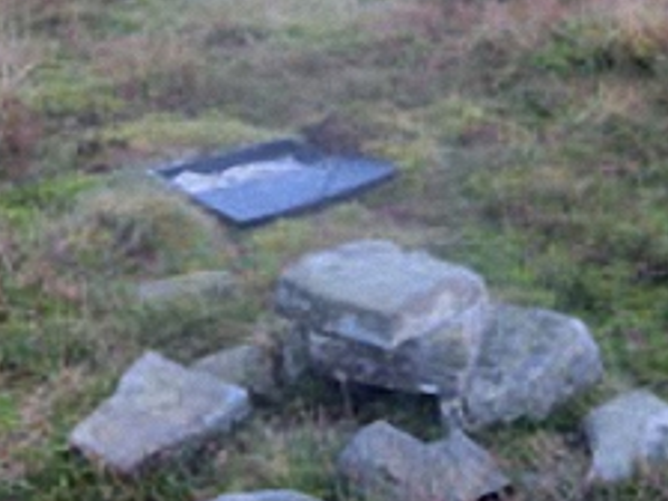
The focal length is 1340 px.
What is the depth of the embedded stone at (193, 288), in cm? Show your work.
Edge pixels: (135, 294), (237, 281)
True span ≈ 36.5 cm
Span in pixels = √((237 - 135)² + (294 - 281)²) = 103 px
Distance from the camera = focal length × true span / span in pixels = 1340 × 36.5 / 103 = 474.9 cm
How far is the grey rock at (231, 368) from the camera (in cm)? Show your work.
Edge pixels: (199, 358), (276, 398)
True span ≈ 27.5 cm
Span in pixels = √((276 - 199)² + (398 - 358)²) = 87 px
Distance from the camera = focal length × true span / span in pixels = 1340 × 27.5 / 87 = 423.6 cm
